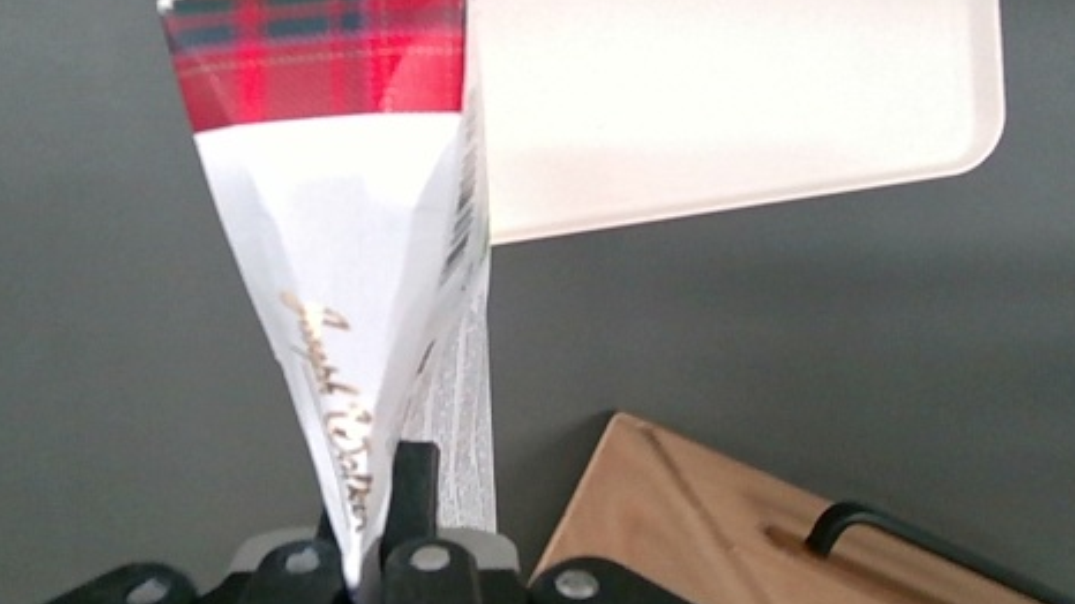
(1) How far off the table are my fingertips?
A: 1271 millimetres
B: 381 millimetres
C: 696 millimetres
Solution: B
